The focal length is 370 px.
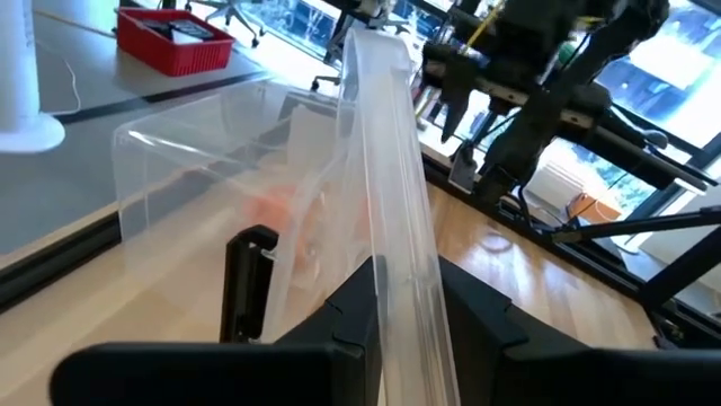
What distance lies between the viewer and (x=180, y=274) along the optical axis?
31.2cm

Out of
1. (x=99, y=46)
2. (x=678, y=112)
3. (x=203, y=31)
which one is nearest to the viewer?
(x=99, y=46)

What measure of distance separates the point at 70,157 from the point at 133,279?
1.36 metres

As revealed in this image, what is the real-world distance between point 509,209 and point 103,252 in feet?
2.19

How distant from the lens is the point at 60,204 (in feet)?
3.81

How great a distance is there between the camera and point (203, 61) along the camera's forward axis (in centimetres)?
224.8

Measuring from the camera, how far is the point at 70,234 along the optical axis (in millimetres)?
315

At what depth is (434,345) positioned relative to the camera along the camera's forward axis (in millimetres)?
78

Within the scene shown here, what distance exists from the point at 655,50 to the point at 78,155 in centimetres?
345.1

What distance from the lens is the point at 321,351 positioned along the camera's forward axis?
0.115ft

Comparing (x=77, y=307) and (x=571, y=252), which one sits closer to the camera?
(x=77, y=307)

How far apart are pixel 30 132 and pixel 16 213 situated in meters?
0.39

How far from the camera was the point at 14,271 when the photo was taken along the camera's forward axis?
0.27 metres

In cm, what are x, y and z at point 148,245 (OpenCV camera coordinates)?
(-18.3, 3.3, 30.8)

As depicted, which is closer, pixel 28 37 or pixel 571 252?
pixel 571 252

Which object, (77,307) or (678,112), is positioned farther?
(678,112)

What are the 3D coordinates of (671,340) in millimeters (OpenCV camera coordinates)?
(552, 239, 645)

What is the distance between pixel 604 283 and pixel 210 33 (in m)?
2.52

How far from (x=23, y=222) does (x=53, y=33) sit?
55.66 inches

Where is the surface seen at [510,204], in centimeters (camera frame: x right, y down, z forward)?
(29.9, -0.4, 73.8)

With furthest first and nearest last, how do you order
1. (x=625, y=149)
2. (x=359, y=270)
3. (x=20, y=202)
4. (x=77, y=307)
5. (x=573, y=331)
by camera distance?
(x=20, y=202), (x=625, y=149), (x=573, y=331), (x=77, y=307), (x=359, y=270)

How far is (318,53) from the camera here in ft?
10.53

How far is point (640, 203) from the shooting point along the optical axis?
2959 millimetres
